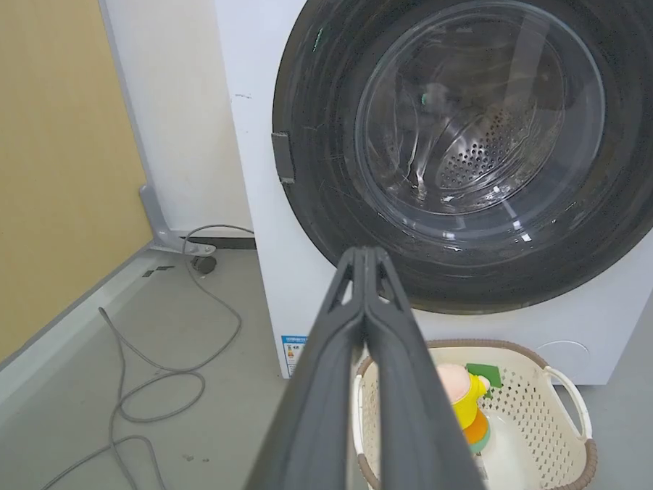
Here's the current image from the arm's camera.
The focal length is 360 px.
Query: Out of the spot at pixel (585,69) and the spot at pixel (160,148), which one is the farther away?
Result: the spot at pixel (160,148)
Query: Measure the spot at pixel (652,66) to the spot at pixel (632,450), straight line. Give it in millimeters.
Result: 589 mm
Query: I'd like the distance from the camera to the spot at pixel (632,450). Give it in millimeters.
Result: 510 mm
